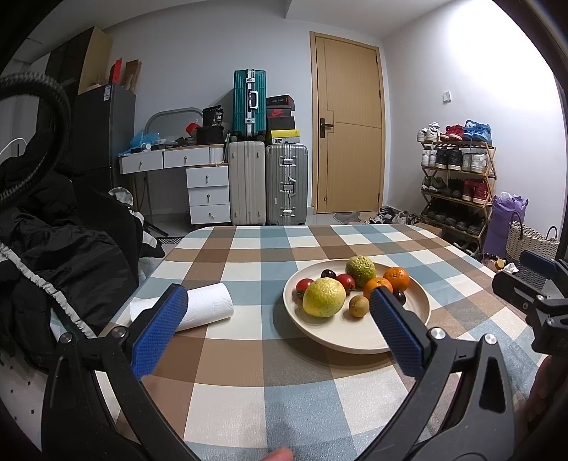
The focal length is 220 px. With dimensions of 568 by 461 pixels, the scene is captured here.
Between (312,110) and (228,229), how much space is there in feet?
6.538

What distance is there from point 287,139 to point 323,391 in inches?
73.18

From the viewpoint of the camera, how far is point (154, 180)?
196.1 centimetres

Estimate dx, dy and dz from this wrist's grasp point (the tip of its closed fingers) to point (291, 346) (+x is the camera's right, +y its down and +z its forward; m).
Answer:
(0.015, 0.101, 0.080)

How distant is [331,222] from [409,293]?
6.218ft

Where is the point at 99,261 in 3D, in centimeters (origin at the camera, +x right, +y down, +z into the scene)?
(-43.6, 9.6, 39.1)

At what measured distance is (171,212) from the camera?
2.102m

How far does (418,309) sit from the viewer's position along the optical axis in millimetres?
231

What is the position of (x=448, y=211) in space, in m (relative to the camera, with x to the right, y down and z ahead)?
(1.366, -0.084, 1.361)

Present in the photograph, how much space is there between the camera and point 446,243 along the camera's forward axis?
459mm

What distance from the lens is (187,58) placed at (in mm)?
1688

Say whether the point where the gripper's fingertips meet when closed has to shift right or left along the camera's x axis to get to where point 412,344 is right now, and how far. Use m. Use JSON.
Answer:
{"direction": "right", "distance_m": 0.051}

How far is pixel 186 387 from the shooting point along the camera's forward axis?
147mm

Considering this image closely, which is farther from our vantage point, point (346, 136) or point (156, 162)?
point (346, 136)

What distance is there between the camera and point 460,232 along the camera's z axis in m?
1.170

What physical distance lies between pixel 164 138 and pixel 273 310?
2.191m

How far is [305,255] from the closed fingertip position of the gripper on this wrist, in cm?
30.9

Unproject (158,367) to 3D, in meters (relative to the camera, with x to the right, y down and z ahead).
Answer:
(-0.124, 0.151, 0.163)

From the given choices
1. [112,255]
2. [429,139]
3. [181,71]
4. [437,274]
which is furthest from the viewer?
[181,71]

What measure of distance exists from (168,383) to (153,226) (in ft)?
6.835

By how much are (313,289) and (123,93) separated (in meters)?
2.323

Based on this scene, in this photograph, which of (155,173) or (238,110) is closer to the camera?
(238,110)

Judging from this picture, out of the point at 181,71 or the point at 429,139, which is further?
the point at 181,71

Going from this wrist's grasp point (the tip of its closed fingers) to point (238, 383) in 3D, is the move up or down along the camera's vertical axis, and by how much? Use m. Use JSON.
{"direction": "down", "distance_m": 0.116}

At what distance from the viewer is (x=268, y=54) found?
5.983ft

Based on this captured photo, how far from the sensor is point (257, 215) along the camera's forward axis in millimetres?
1822

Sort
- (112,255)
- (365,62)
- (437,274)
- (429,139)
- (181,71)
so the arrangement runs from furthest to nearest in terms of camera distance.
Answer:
(365,62) → (181,71) → (429,139) → (112,255) → (437,274)
